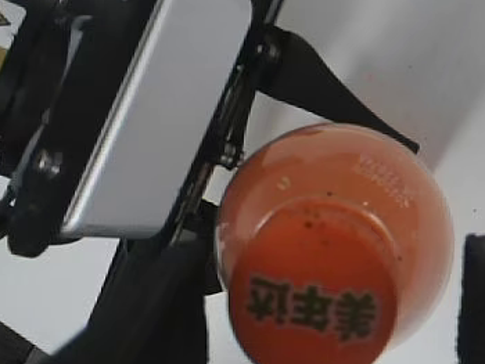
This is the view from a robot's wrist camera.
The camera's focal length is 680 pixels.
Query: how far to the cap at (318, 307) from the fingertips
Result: approximately 0.007 m
